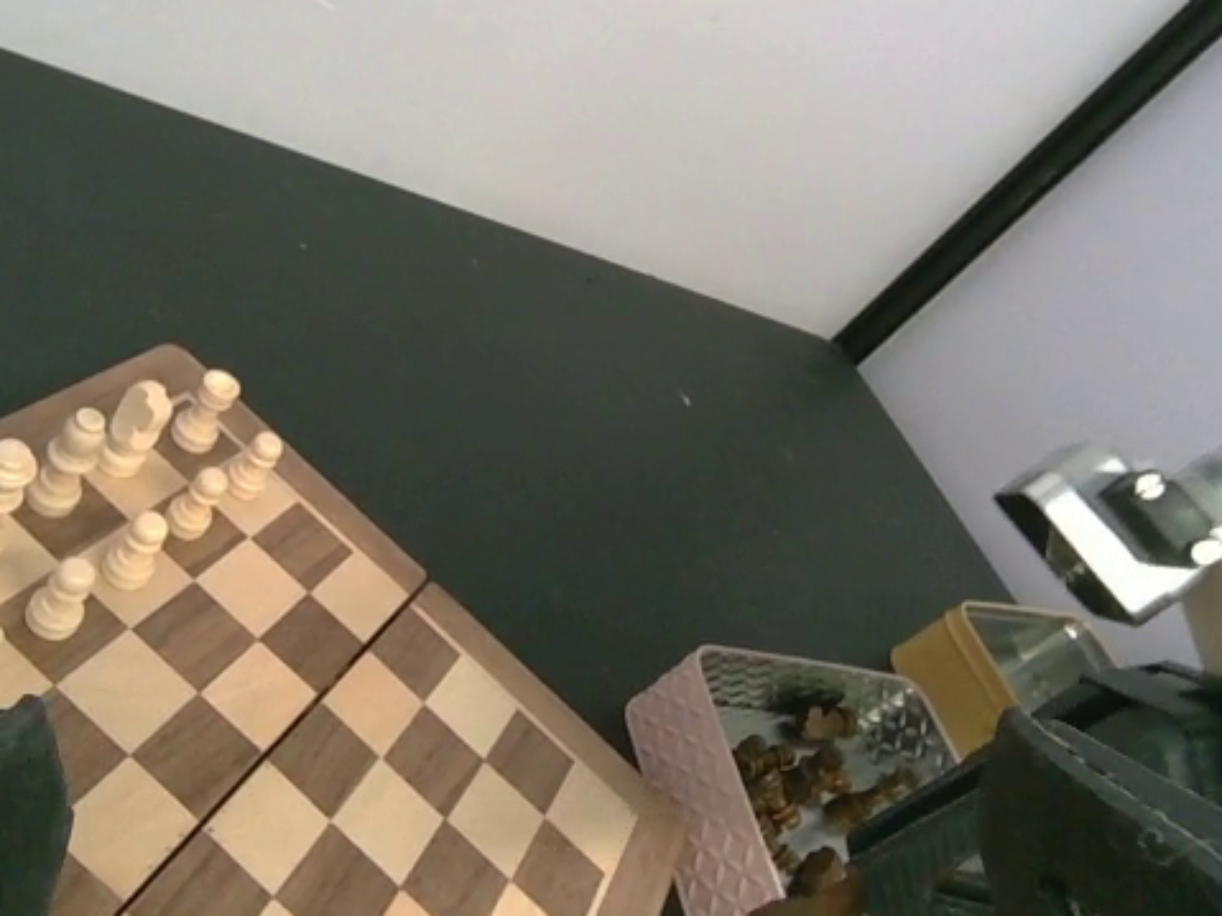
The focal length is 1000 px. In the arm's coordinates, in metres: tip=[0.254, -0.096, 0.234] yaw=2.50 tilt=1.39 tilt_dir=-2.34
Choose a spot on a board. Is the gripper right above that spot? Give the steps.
Board: at (440, 858)
Going straight down, the gripper lands: below the image
Error right in the image ≈ 0.101 m
Error up in the image ≈ 0.112 m
Image right, in the arm's axes = (cos(yaw), sin(yaw)) = (cos(2.50), sin(2.50)) = (-0.801, 0.598)
Image up, in the arm's axes = (-sin(yaw), cos(yaw)) = (-0.598, -0.801)
Move = error right · image right + error up · image up = 0.101 · (-0.801, 0.598) + 0.112 · (-0.598, -0.801) = (-0.148, -0.029) m
New position = tip + move = (0.254, -0.096) + (-0.148, -0.029) = (0.106, -0.125) m
Length of the move = √((-0.148)² + (-0.029)²) = 0.151 m
Lined up (within 0.02 m)? 0.151 ≥ 0.02, so no
